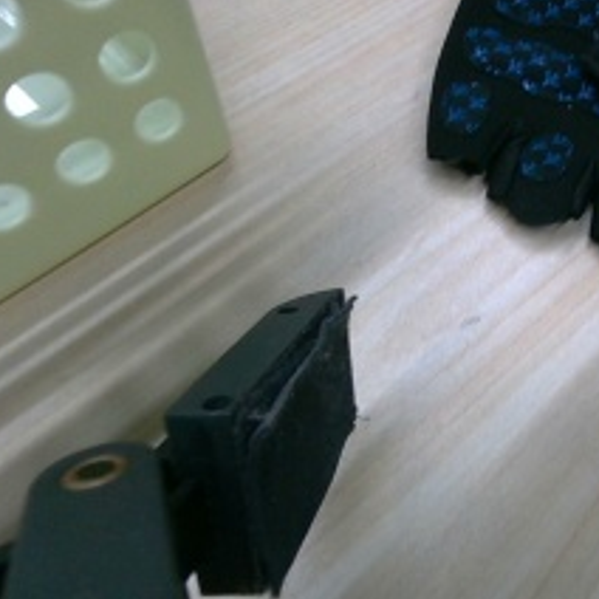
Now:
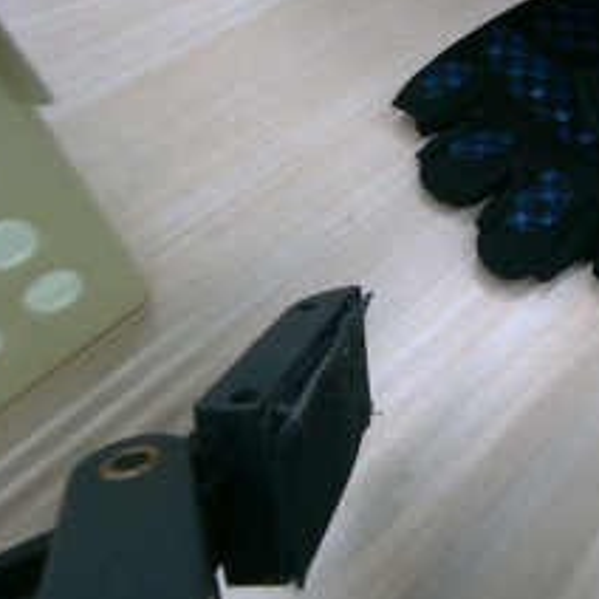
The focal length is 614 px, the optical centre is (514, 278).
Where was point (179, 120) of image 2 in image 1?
[252, 1]
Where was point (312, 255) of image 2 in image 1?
[382, 126]
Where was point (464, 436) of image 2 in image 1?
[528, 288]
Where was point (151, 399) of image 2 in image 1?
[237, 239]
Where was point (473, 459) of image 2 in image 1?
[536, 307]
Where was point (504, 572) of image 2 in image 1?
[567, 402]
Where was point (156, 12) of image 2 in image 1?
out of view
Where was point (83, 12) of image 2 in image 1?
out of view
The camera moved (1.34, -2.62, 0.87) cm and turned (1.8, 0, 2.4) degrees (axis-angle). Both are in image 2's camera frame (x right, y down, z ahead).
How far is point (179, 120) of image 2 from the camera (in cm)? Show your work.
Match in image 1: (252, 1)
Lens distortion: small
Without the rotation = (252, 1) rotated by (-1.8, 0, -2.4) degrees = (245, 35)
Disparity in y = 35 - 120 = -85 px
Pixels from centre = 35 - 278 = -243 px
Depth = (focal length · move down - pixels from centre · move ahead) / disparity = (614 · (-2.62) - (-243) · 0.87) / (-85) = (-1608.68 - (-211.41)) / (-85) = -1397.27 / (-85) = 16.4 cm
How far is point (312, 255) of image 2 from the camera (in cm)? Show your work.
Match in image 1: (382, 126)
Lens distortion: small
Without the rotation = (382, 126) rotated by (-1.8, 0, -2.4) degrees = (377, 152)
Disparity in y = 152 - 255 = -103 px
Pixels from centre = 152 - 278 = -126 px
Depth = (focal length · move down - pixels from centre · move ahead) / disparity = (614 · (-2.62) - (-126) · 0.87) / (-103) = (-1608.68 - (-109.62)) / (-103) = -1499.06 / (-103) = 14.6 cm
